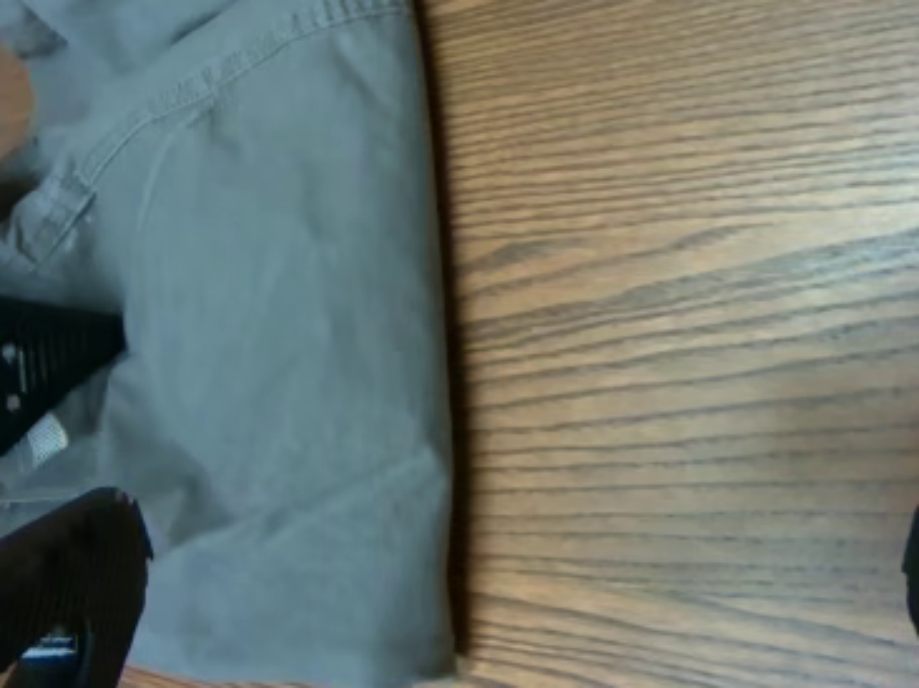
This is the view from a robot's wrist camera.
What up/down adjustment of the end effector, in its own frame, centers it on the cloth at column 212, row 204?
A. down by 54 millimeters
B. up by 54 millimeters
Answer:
A.
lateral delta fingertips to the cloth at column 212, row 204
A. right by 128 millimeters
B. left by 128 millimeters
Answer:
B.
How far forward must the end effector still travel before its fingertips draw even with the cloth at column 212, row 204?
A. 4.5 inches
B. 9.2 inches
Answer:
B.
